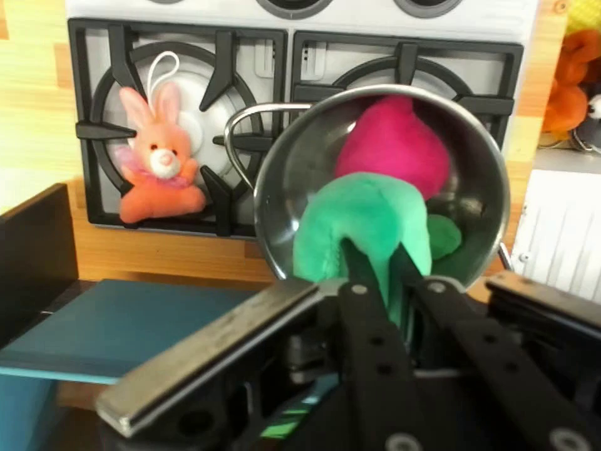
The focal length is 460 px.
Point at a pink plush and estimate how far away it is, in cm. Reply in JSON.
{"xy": [390, 146], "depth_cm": 23.8}
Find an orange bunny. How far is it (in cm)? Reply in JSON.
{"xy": [159, 162], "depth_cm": 28.3}
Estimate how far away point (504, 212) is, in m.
0.229
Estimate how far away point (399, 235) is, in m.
0.162
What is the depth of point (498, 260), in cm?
32.0
